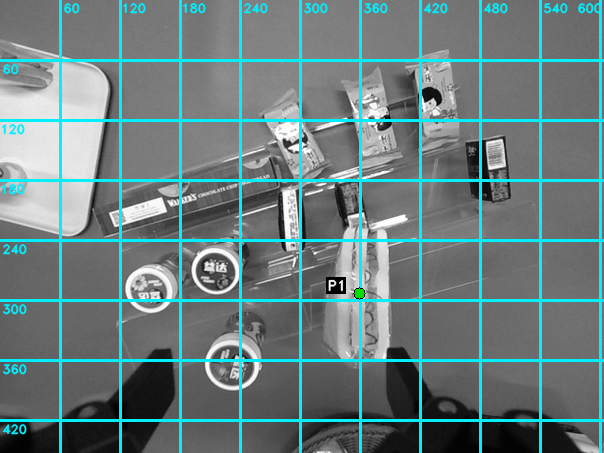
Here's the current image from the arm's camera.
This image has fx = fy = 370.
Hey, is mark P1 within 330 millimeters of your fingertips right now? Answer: Yes.
